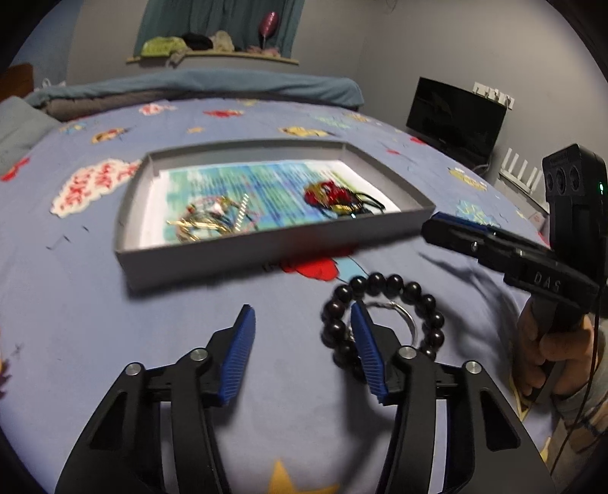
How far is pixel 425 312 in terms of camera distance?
0.146m

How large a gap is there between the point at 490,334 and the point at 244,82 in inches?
46.27

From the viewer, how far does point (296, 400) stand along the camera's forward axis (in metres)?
0.100

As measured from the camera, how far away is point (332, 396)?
0.342 ft

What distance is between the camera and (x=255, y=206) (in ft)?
0.731

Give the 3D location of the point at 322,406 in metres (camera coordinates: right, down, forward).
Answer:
(0.009, 0.078, 0.100)

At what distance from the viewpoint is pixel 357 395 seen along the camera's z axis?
106mm

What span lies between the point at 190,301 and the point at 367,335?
0.107 metres

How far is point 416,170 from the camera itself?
429 millimetres

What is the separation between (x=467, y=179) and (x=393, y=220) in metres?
0.513

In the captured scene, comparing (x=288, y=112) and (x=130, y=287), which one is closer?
(x=130, y=287)

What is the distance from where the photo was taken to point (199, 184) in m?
0.239

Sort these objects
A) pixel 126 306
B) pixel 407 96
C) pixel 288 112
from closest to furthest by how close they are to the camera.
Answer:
pixel 126 306 → pixel 288 112 → pixel 407 96

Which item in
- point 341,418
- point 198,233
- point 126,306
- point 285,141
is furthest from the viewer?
point 285,141

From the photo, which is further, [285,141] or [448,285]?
[285,141]

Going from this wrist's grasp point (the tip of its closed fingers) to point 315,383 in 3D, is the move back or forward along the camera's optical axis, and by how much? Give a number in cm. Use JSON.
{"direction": "back", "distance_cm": 2.1}

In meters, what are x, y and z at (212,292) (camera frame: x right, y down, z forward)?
(-0.059, 0.027, 0.142)

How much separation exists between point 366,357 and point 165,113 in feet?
2.587

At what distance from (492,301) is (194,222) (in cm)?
29.3

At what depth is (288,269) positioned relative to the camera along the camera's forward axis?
0.168 metres

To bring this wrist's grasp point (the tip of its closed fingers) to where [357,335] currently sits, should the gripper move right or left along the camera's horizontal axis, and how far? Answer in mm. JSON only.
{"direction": "right", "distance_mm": 25}

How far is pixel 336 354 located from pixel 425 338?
0.199ft

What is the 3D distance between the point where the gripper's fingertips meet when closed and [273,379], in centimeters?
4.2

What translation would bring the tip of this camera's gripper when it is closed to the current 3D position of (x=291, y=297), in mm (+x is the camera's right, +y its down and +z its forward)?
(-8, -4, 20)

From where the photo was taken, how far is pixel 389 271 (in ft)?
0.606

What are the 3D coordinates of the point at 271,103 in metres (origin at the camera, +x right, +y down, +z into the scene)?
(-0.134, -0.601, 0.815)

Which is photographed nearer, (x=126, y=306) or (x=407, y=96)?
(x=126, y=306)
